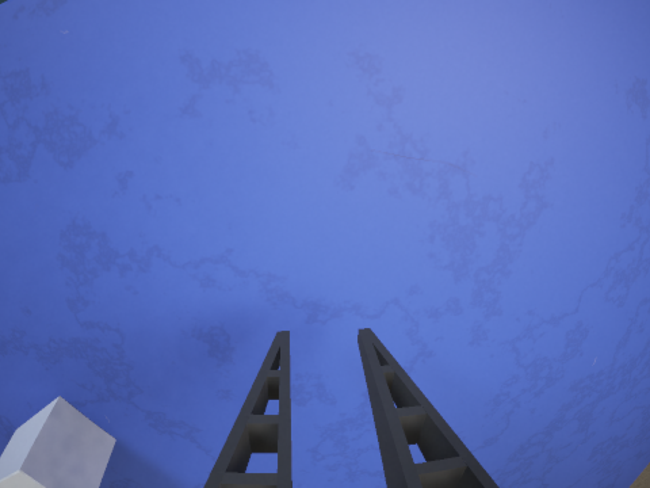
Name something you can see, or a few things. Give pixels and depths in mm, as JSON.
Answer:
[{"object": "box", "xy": [54, 452], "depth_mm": 129}]

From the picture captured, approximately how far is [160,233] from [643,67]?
211mm

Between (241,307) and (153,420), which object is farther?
(153,420)

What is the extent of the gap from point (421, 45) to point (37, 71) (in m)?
0.129

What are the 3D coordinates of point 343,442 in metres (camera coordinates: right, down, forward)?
(0.011, 0.101, 0.178)

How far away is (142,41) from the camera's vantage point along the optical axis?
98mm

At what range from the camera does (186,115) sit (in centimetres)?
10.9

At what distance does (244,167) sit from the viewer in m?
0.118

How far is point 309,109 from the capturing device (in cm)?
11.3

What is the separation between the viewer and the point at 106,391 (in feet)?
0.500

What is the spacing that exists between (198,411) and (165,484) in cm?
8.3

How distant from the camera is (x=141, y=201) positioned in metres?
0.119

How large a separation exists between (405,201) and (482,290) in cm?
5.4

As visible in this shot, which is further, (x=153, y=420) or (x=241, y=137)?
(x=153, y=420)

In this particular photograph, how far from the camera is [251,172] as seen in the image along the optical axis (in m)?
0.119

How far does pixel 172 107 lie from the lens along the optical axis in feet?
0.354

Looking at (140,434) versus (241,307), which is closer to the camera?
(241,307)

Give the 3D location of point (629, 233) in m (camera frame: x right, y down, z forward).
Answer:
(0.148, -0.005, 0.146)
